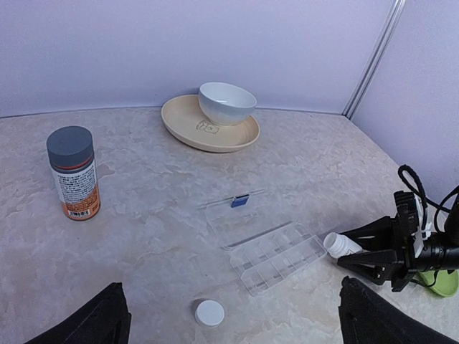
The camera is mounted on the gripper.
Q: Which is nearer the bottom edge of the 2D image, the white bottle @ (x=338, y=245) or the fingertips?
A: The fingertips.
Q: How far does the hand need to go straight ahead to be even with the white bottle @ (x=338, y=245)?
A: 16.5 cm.
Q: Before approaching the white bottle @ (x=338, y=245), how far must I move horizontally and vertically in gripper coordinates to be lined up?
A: 14.1 cm right, 13.0 cm down.
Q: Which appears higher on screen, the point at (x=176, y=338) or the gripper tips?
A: The gripper tips.
